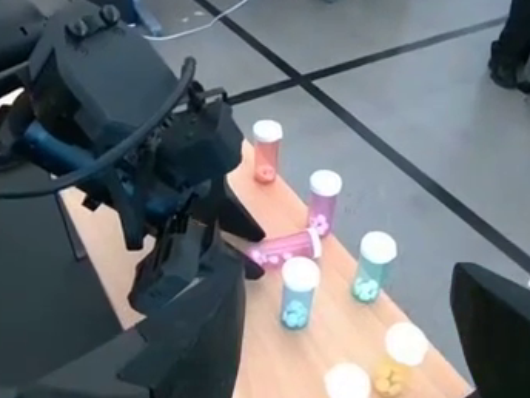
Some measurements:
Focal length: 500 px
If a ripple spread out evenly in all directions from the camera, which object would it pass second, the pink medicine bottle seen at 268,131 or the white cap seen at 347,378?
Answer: the pink medicine bottle
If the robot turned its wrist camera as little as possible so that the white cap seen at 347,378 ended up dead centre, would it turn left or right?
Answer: right
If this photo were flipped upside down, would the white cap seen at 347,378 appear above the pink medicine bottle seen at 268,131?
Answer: yes
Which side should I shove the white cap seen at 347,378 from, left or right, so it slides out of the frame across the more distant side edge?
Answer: right
